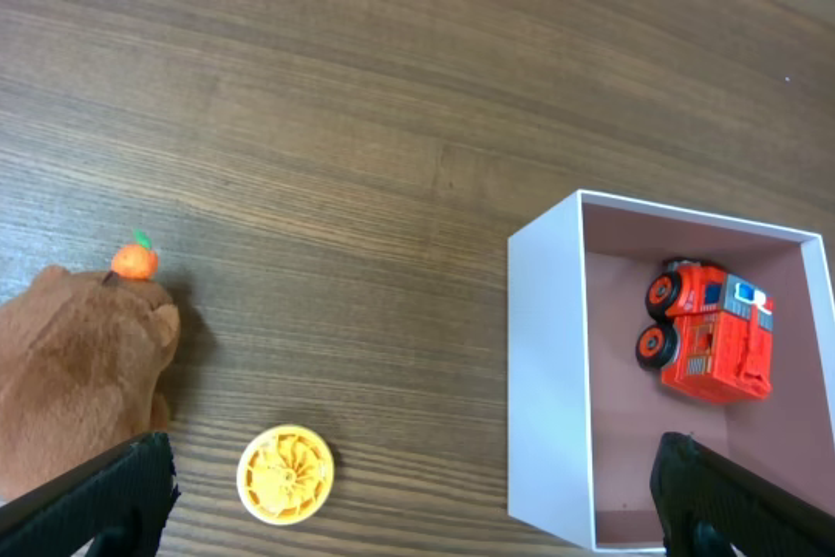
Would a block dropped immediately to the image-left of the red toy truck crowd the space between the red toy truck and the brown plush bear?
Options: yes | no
yes
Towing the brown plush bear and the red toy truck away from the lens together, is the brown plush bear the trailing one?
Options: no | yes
yes
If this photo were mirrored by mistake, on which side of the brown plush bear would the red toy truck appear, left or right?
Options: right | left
left
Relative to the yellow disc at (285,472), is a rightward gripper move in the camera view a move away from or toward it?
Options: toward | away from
away from
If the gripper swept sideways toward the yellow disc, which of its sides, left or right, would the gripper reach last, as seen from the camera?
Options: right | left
left
